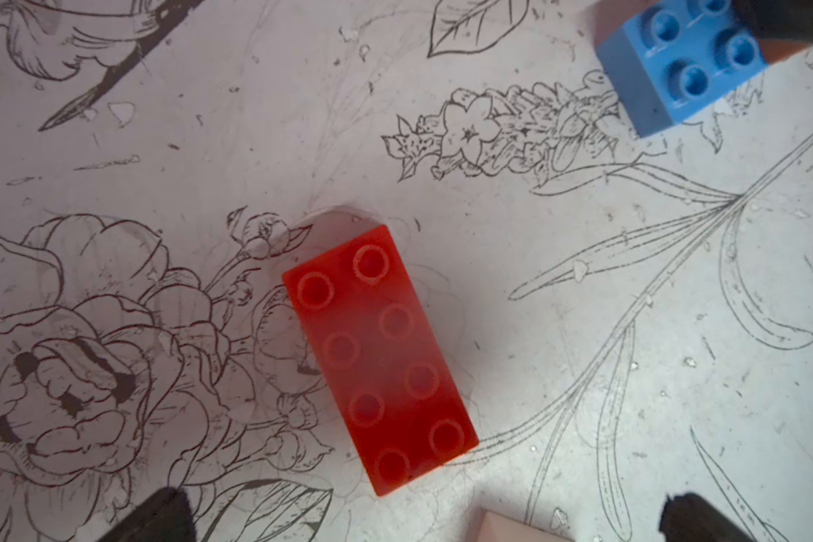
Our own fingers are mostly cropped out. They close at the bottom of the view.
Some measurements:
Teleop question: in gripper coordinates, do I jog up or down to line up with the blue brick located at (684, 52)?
up
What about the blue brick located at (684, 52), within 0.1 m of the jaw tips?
no
